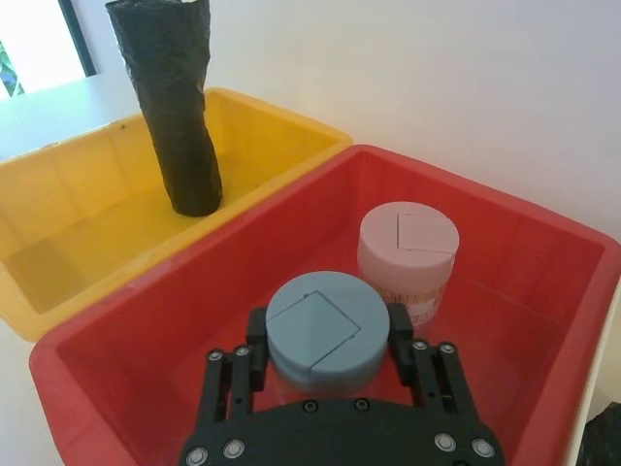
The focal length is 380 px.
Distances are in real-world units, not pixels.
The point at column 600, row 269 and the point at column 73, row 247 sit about 35.3 cm from each other.
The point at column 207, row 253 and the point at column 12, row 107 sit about 50.5 cm from each other.
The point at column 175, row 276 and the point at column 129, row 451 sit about 8.5 cm from each other.
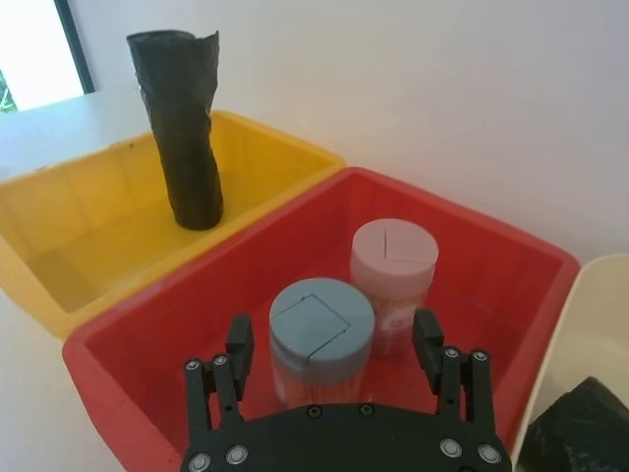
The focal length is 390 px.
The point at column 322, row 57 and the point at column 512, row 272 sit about 26.3 cm from each other.
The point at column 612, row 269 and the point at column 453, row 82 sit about 17.8 cm from each other.
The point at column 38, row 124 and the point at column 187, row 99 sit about 39.1 cm from each other.
